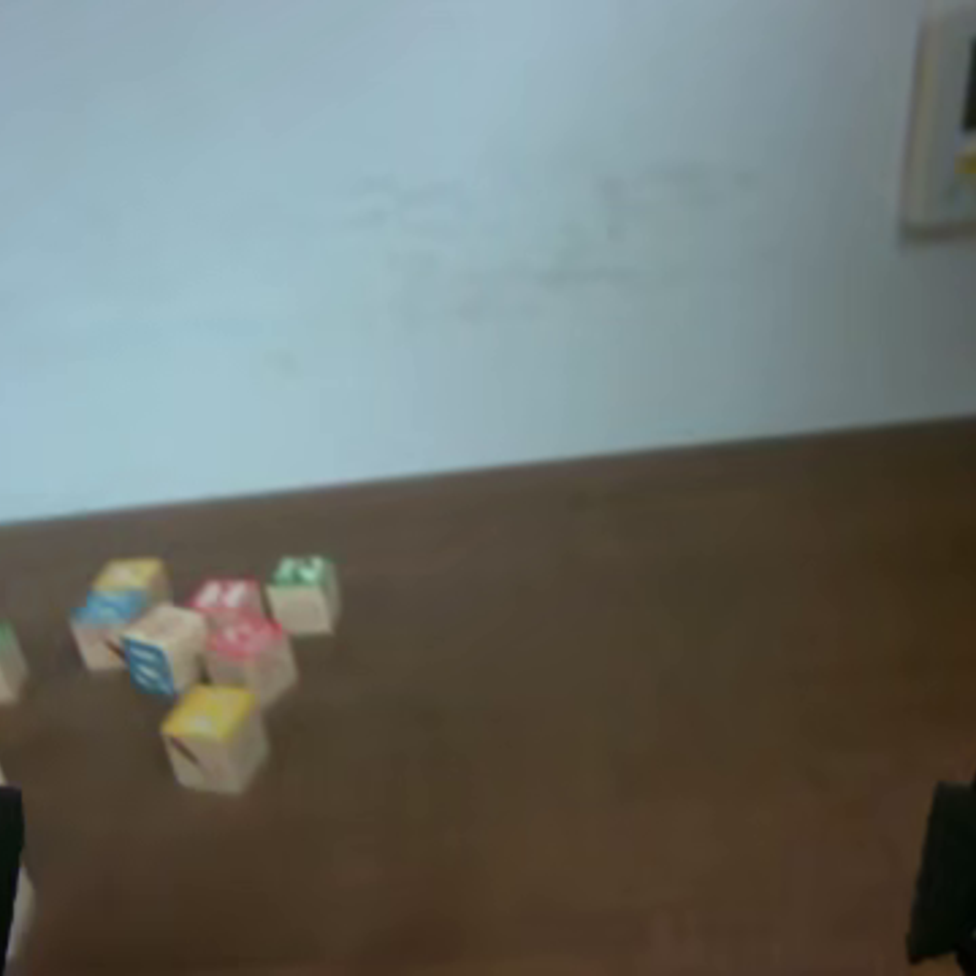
[INFO] end effector approach distance the blue-faced cube near 166,638 (inches): 11.4
[INFO] gripper tip distance to the yellow-faced cube near 212,730 (inches): 11.5
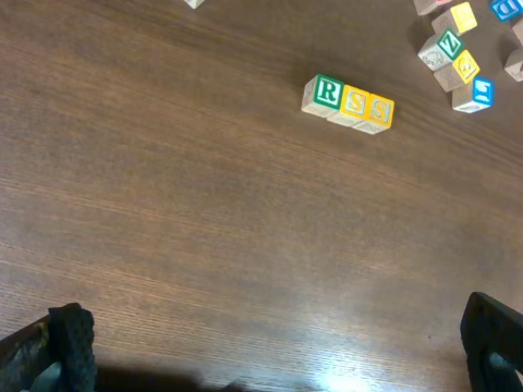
[INFO] end effector approach distance the yellow-faced cube near 349,115 (inches): 11.3
[INFO] gripper tip distance to the green-and-white-faced small wooden cube near 323,98 (inches): 11.4
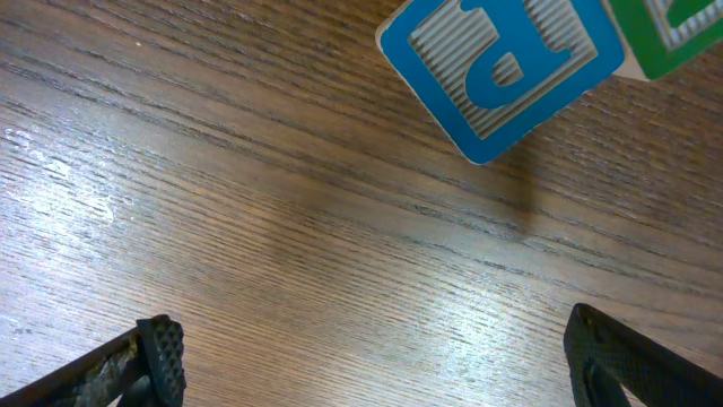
[INFO] gripper tip distance to the blue-faced wooden letter cube near 498,60 (inches): 2.8
